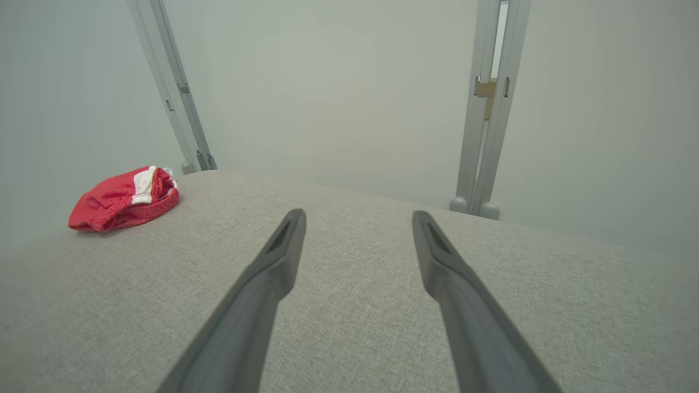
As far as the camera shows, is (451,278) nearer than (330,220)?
Yes

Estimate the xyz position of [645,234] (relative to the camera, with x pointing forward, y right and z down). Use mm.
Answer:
(474, 543, 72)

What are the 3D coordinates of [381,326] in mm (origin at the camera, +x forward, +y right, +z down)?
(202, 24, 98)

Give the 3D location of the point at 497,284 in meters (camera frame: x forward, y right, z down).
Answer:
(0.232, 0.127, 0.076)

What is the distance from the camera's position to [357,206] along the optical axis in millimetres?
376

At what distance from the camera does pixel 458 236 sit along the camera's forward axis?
0.989 ft

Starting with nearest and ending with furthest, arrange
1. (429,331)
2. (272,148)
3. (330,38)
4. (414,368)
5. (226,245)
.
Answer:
(414,368), (429,331), (226,245), (330,38), (272,148)

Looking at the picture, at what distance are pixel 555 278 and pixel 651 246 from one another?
1.454 feet

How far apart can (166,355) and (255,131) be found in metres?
0.784

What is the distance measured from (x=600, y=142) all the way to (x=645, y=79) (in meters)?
0.109

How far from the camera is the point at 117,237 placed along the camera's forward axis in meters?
0.348

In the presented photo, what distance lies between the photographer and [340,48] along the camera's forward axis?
61.6 cm

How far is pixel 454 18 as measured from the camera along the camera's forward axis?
485 mm

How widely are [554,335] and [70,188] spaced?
104.9 cm

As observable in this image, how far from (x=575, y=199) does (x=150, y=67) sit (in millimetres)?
1165

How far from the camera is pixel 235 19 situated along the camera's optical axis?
72.7 cm

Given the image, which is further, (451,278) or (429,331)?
(429,331)

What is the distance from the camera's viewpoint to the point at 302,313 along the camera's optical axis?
217 millimetres

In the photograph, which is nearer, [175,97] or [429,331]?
[429,331]

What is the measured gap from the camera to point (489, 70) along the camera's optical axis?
0.493 meters

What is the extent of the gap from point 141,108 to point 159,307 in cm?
83.4

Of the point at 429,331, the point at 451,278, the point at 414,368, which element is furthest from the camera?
the point at 429,331

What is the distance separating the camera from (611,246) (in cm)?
27.6
